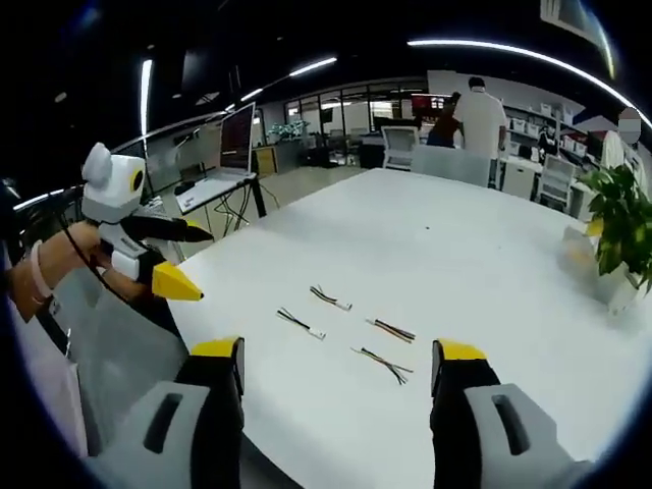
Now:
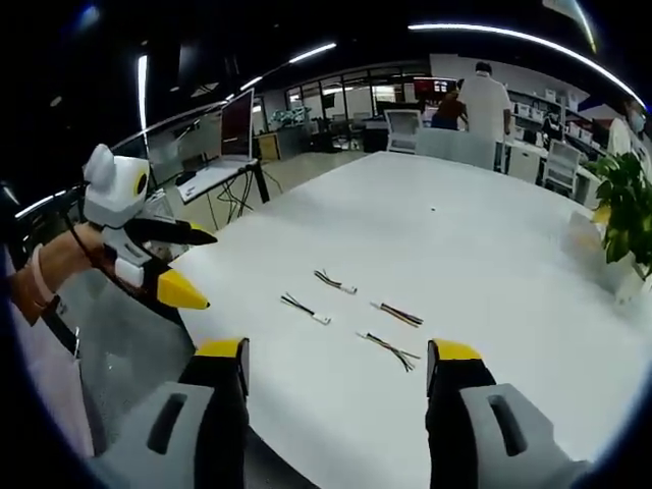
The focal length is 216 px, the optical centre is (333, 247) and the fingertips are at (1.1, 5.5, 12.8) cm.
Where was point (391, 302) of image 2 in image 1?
[384, 318]
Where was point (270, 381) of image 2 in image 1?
[266, 394]
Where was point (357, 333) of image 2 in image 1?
[351, 348]
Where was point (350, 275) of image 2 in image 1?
[345, 291]
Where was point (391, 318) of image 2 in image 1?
[385, 333]
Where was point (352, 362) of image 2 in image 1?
[347, 375]
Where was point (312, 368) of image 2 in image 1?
[307, 381]
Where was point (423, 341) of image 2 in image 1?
[418, 353]
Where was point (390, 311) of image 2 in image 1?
[384, 327]
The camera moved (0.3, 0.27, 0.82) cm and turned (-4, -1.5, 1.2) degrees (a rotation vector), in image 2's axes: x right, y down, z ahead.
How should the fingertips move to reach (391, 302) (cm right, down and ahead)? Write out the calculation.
Same point in image 1: (384, 318)
Lens distortion: small
With the camera's turn undone = (384, 318) rotated by (4, 1.5, -1.2) degrees = (390, 301)
Parallax in x = 390 - 391 = -1 px, too small to triangulate
Estimated depth ≈ 31.9 cm
Right of the camera ≈ 8.9 cm
Down from the camera ≈ 8.6 cm
Offset = (right, down, depth) - fingertips = (8.9, 8.6, 31.9) - (1.1, 5.5, 12.8) = (7.8, 3.1, 19.1) cm
Would the fingertips close on that exact spot? no
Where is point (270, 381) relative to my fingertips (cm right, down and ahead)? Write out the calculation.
Same point in image 1: (266, 394)
Lens distortion: too large to triangulate
Estimated depth ≈ 23.5 cm
Right of the camera ≈ -8.3 cm
Down from the camera ≈ 17.6 cm
Offset = (right, down, depth) - fingertips = (-8.3, 17.6, 23.5) - (1.1, 5.5, 12.8) = (-9.4, 12.1, 10.7) cm
Would the fingertips close on that exact spot? no
